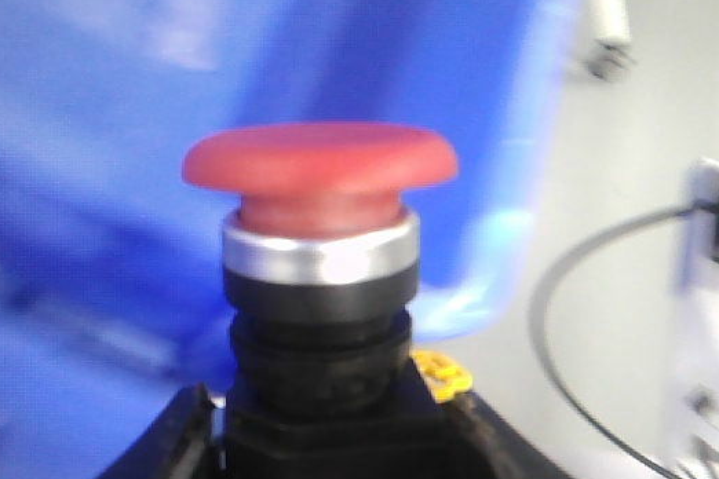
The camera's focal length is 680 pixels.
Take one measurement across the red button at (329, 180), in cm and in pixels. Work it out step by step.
Real size ≈ 3.6 cm
Edge pixels: (188, 180), (442, 180)
Size in the image = 442 − 188 = 254 px
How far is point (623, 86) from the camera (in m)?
1.87
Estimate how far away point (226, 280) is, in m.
0.10
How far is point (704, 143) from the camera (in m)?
1.87
